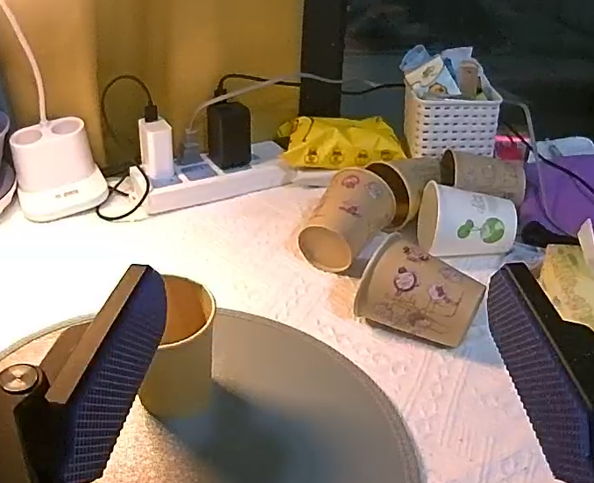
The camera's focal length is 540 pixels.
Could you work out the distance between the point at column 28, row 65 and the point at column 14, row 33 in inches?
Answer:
1.5 inches.
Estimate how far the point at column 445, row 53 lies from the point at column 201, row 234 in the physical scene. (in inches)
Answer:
13.2 inches.
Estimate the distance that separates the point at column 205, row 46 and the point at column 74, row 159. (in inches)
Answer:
7.7 inches.
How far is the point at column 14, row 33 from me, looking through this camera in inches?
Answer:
19.3 inches.
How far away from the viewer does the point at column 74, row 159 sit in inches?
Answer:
22.3 inches.
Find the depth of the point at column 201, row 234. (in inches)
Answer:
21.2 inches.
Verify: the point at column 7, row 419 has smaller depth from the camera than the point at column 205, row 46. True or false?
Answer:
True.
